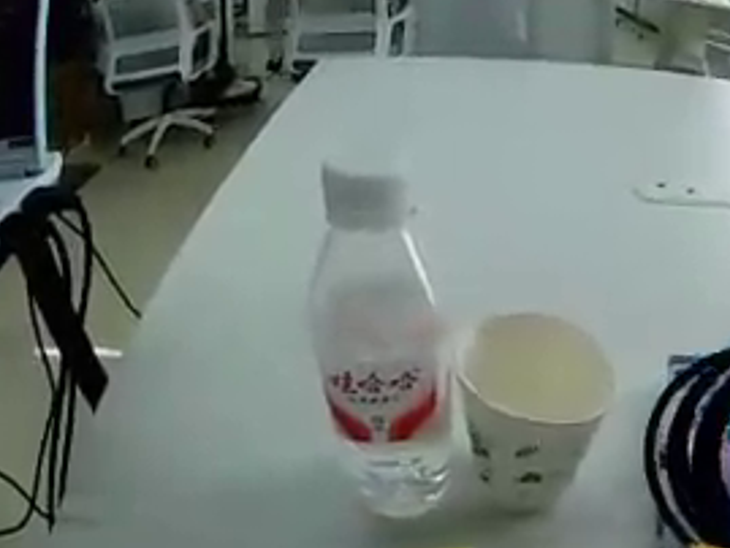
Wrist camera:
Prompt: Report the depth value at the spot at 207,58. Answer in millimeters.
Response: About 2842 millimeters

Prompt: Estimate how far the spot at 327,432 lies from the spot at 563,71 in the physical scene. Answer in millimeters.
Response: About 866 millimeters

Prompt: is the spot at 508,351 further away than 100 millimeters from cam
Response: Yes

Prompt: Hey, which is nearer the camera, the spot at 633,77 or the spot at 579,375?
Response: The spot at 579,375

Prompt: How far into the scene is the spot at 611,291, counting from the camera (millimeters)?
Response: About 403 millimeters

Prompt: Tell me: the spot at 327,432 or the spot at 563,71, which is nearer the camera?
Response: The spot at 327,432

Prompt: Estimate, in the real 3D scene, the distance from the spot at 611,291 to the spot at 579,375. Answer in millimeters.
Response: About 182 millimeters

